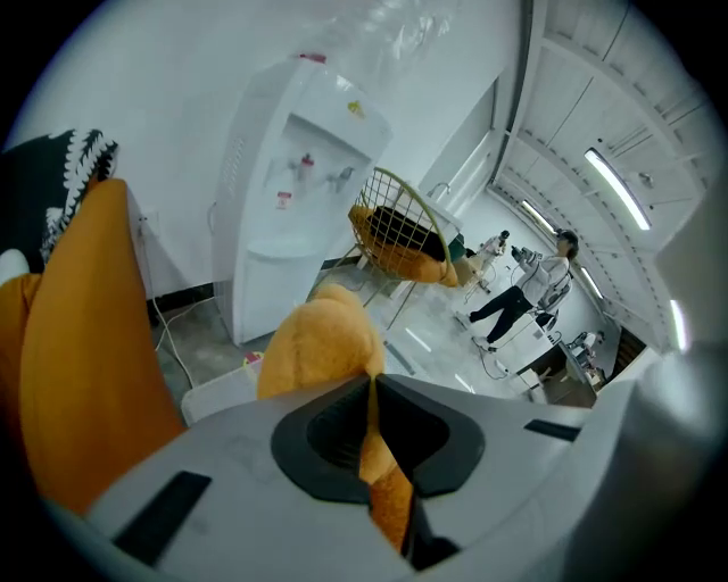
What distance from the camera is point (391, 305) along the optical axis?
133.9cm

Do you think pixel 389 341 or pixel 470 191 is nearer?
pixel 389 341

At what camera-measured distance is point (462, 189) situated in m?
2.660

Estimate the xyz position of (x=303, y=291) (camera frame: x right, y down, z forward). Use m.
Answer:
(-0.246, 0.003, 0.620)

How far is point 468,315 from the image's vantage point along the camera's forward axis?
2189 mm

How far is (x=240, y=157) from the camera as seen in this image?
247 millimetres

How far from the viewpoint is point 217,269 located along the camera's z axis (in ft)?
1.504

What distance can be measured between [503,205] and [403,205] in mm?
4606

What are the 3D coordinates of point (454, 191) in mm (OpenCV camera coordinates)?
(1442, -1675, 2475)

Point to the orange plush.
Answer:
(321, 342)

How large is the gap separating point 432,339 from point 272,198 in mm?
1348

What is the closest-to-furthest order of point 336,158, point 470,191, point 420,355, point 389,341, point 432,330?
point 336,158, point 389,341, point 420,355, point 432,330, point 470,191

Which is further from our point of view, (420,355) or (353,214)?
(420,355)

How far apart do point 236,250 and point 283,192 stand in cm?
16.4

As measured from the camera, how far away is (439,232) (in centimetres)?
43.0

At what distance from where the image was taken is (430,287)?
2.154m

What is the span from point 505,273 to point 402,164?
5339 millimetres

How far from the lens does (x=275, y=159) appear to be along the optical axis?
0.778 feet
